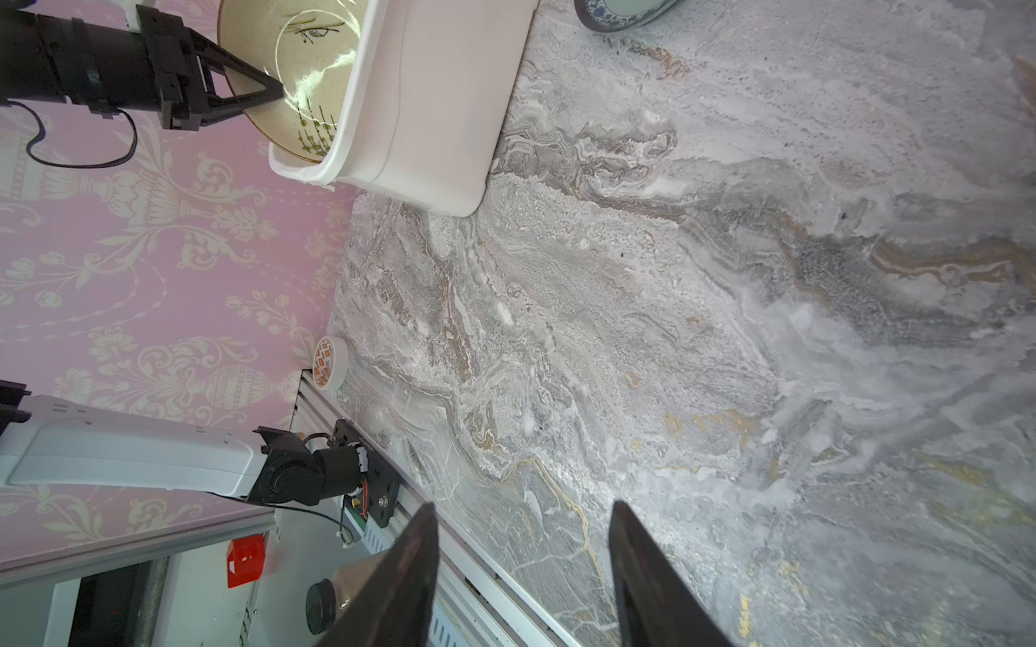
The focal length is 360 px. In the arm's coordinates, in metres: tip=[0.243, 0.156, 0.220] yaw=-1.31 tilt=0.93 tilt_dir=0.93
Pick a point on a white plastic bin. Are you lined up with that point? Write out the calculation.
White plastic bin: pixel (440, 50)
Where the gripper would land, going straight down: (713, 449)
Offset right in the picture ≈ -0.179 m
Offset up in the picture ≈ 0.339 m
Picture right, in the arm's axes = (cos(yaw), sin(yaw)) = (cos(-1.31), sin(-1.31)) = (0.258, -0.966)
Picture up, in the arm's axes = (-sin(yaw), cos(yaw)) = (0.966, 0.258)
Move = offset right × picture right + offset up × picture up = -0.179 × (0.258, -0.966) + 0.339 × (0.966, 0.258) = (0.281, 0.260) m
Goal = tip + move = (0.243, 0.156) + (0.281, 0.260) = (0.524, 0.416) m
Length of the move = √(0.281² + 0.260²) = 0.383 m
Lined up (within 0.02 m)? 0.383 ≥ 0.02, so no
